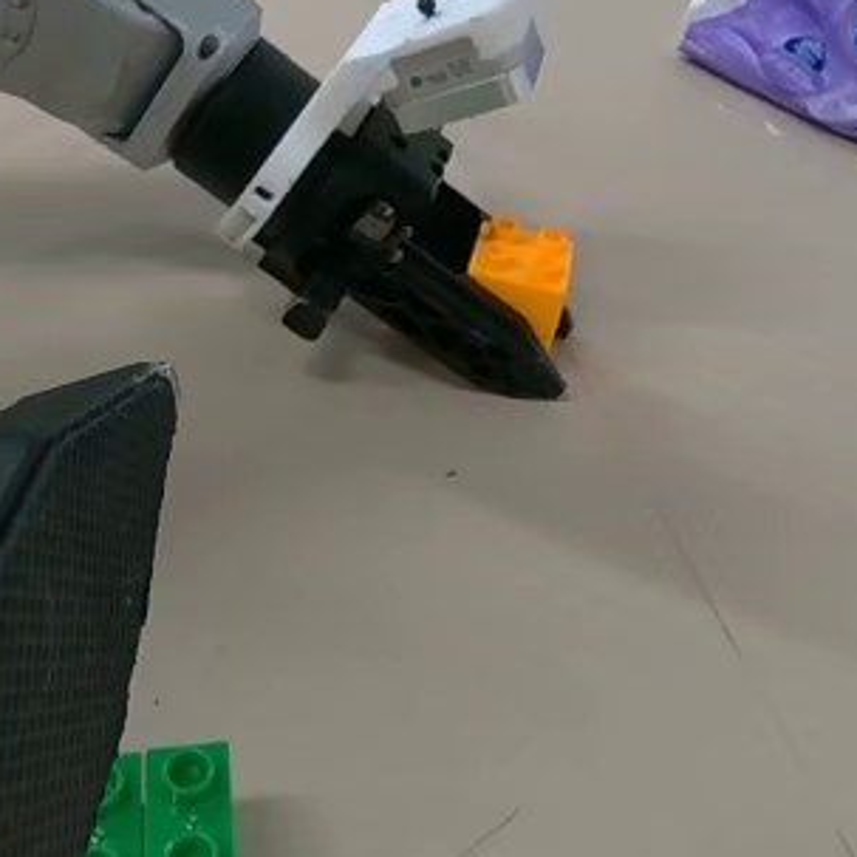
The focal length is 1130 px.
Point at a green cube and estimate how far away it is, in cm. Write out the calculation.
Location: (190, 835)
Opposite edges: (145, 852), (233, 852)
Size in pixels = 233 - 145 = 88 px
Actual size ~ 1.4 cm
Depth = focal length * actual size / size in pixels = 1130 * 1.4 / 88 = 18.0 cm
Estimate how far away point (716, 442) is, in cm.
34.6
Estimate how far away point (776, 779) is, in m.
0.254
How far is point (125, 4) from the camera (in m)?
0.295
